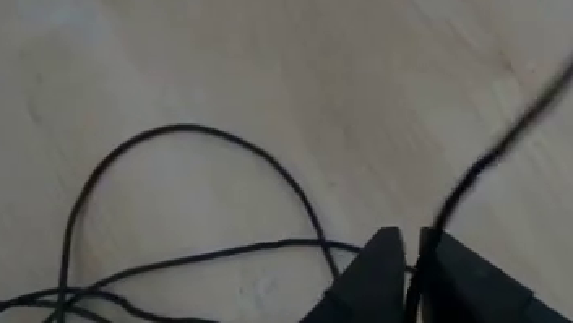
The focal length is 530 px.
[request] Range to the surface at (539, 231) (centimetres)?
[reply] 18 centimetres
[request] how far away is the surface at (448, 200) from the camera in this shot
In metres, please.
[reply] 0.19 metres
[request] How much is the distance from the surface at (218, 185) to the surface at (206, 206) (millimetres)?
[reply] 9 millimetres
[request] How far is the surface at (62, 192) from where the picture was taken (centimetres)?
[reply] 21 centimetres
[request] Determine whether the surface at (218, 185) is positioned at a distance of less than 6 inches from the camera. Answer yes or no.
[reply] no
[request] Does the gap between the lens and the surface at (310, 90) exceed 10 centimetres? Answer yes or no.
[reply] yes
